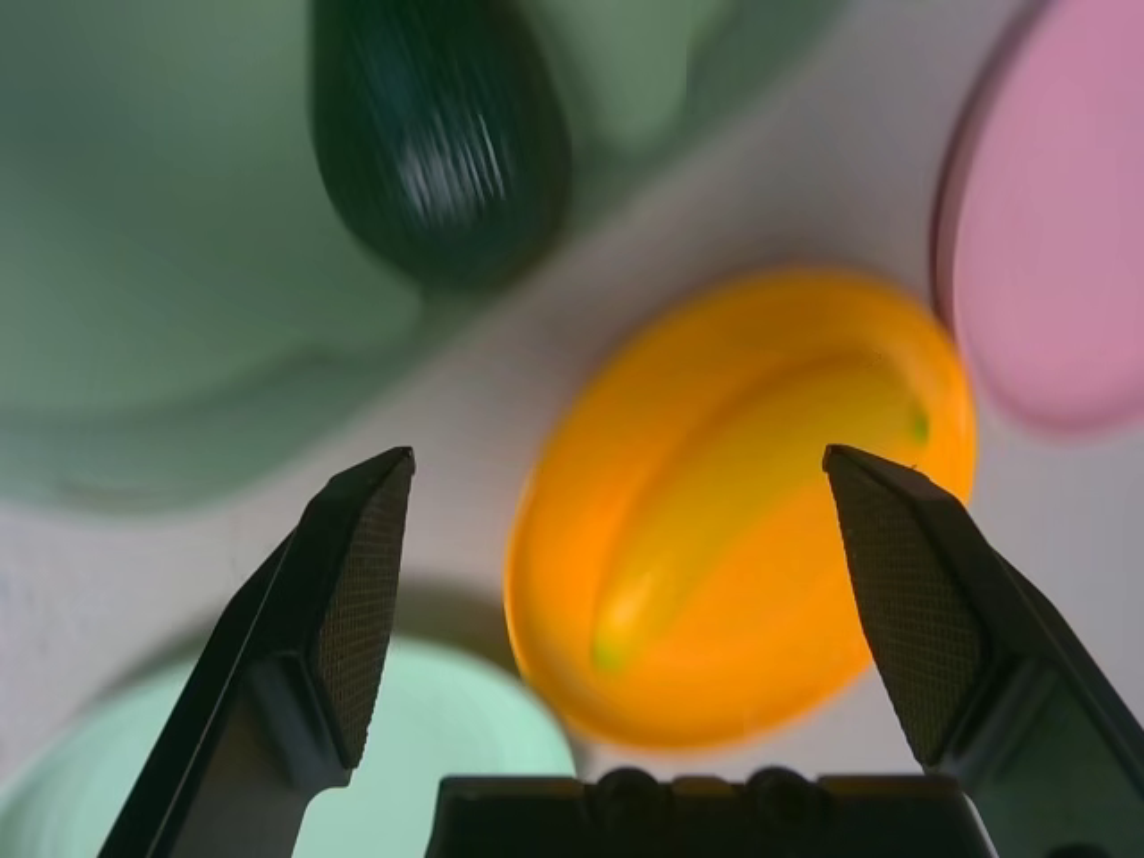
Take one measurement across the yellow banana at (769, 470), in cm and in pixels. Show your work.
True size ≈ 13.7 cm
Edge pixels: (599, 598), (897, 375)
Apparent size = √((897 - 599)² + (598 - 375)²) = 372 px
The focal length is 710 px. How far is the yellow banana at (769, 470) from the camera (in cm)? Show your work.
Depth = focal length × true size / apparent size = 710 × 13.7 / 372 = 26.1 cm
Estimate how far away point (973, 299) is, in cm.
26.4
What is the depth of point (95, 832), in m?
0.236
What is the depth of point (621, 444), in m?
0.241
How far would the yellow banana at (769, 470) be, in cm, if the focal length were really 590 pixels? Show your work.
Depth = focal length × true size / apparent size = 590 × 13.7 / 372 = 21.7 cm
